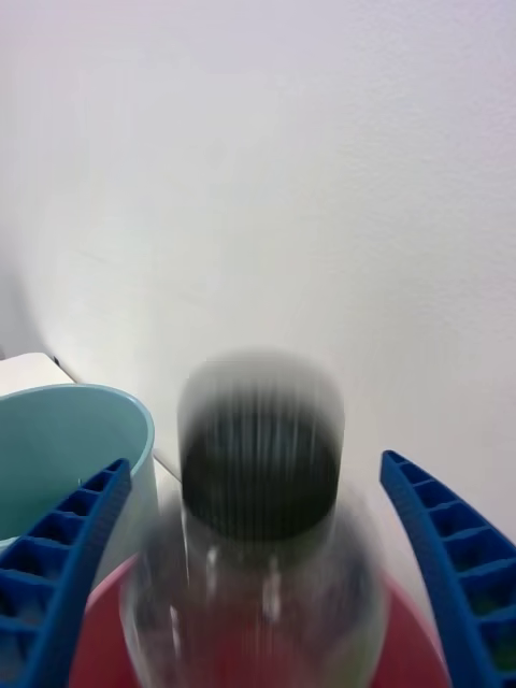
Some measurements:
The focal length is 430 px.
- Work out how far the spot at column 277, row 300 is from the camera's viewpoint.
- Somewhere near 32.9 cm.
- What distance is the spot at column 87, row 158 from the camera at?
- I'd say 49.6 cm.
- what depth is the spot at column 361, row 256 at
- The camera is 26.3 cm from the spot at column 361, row 256.
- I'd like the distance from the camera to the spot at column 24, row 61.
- 54.2 cm from the camera.
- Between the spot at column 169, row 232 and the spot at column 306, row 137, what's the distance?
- Looks like 18.8 cm.
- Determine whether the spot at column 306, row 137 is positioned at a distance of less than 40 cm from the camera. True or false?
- true
